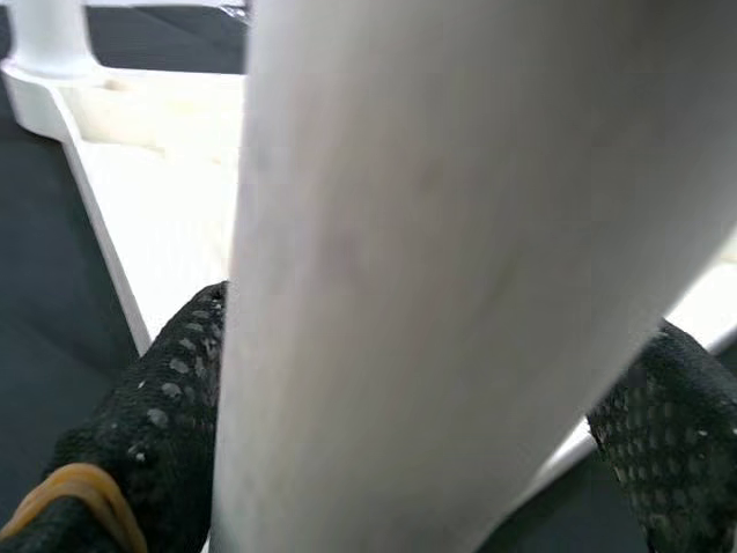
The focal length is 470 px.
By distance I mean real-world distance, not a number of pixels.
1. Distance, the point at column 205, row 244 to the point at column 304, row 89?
Estimated: 18.8 cm.
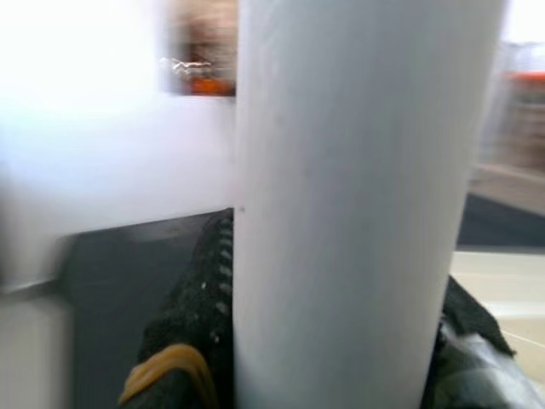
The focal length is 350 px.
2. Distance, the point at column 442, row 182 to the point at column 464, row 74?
Estimated: 1.6 cm.
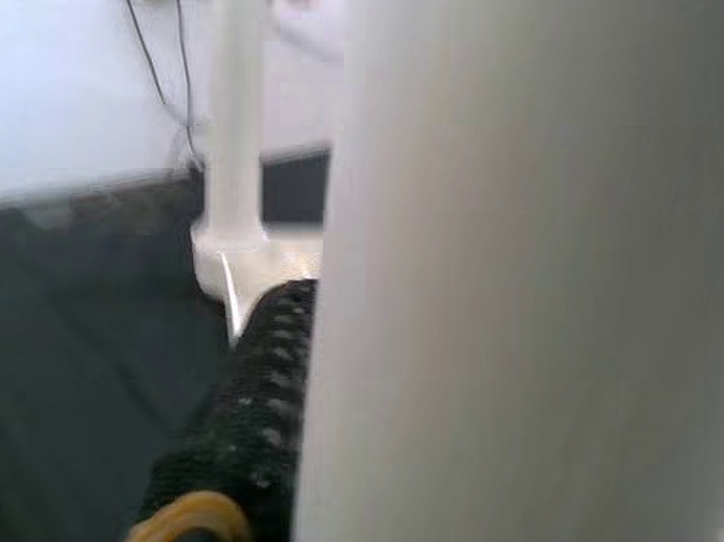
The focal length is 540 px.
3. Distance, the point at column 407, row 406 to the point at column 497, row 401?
Estimated: 1.1 cm.
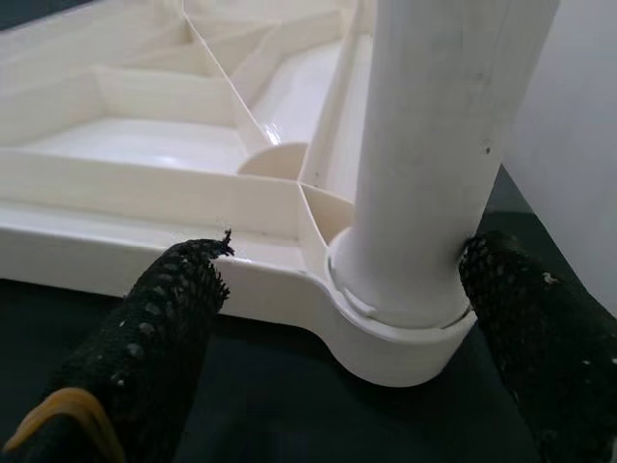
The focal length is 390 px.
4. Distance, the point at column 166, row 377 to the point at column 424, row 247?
Estimated: 6.5 cm.
